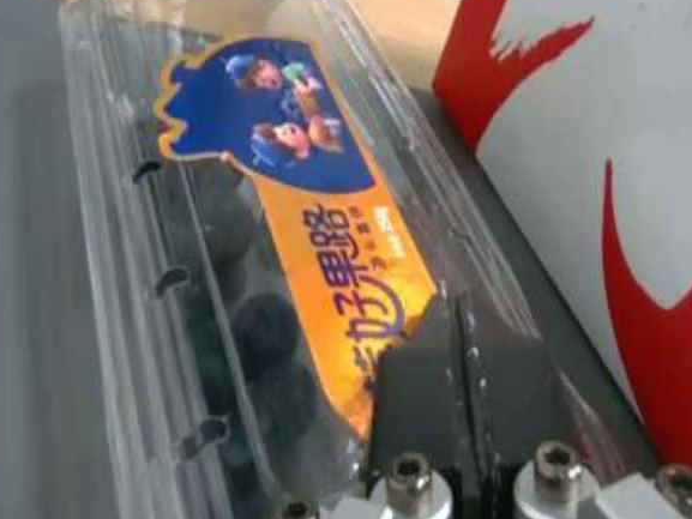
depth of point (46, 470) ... 127 mm
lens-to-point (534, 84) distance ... 266 mm
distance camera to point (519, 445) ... 98 mm
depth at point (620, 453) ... 193 mm
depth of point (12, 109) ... 203 mm
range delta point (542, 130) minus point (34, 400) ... 123 mm
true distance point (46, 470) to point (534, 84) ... 226 mm
